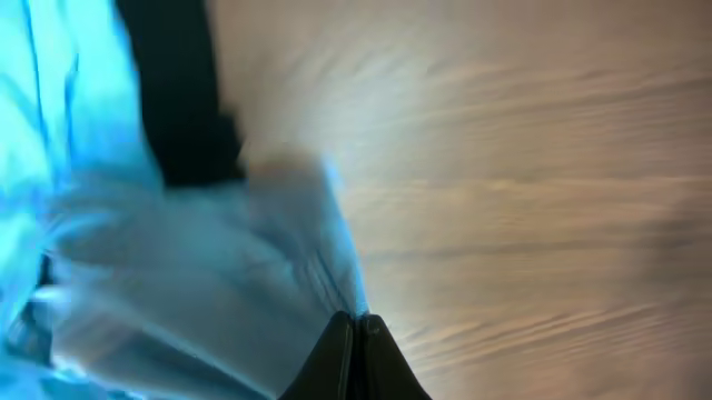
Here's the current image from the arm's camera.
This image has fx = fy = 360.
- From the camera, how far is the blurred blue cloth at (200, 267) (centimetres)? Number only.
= 34.4
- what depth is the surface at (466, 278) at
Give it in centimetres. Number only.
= 40.4
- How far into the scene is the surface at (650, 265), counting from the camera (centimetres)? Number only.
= 45.2
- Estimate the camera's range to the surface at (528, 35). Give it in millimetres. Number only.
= 376
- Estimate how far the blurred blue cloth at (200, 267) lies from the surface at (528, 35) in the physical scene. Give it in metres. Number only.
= 0.407
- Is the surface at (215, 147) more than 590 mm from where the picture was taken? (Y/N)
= N
